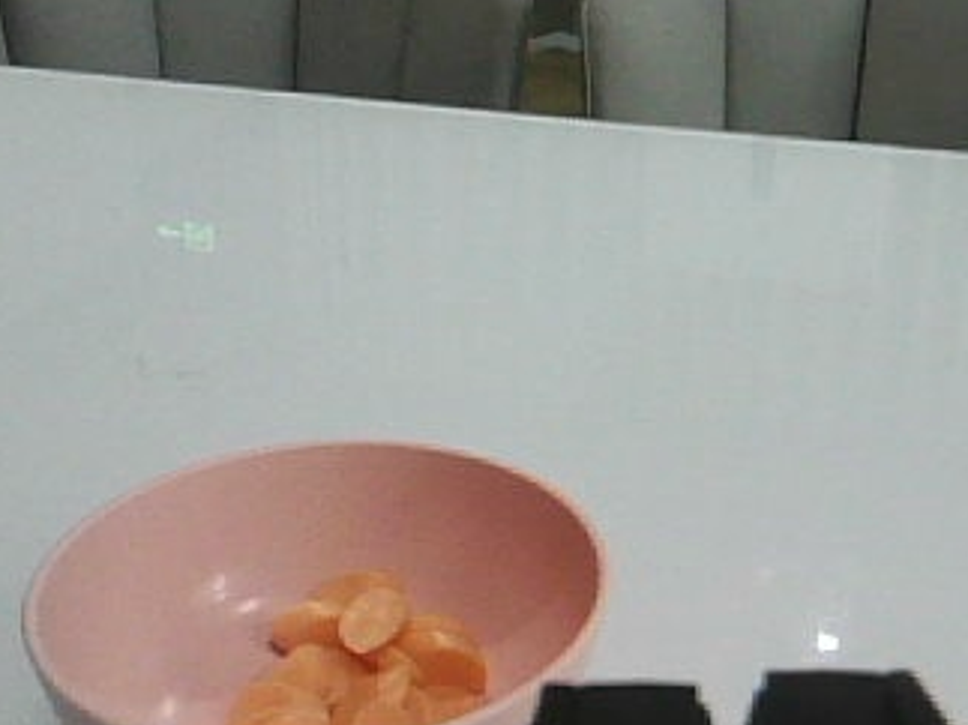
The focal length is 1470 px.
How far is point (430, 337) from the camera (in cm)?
62.4
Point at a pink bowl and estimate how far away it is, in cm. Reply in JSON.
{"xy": [154, 600], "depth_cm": 39.0}
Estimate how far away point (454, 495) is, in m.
0.412
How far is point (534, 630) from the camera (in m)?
0.401
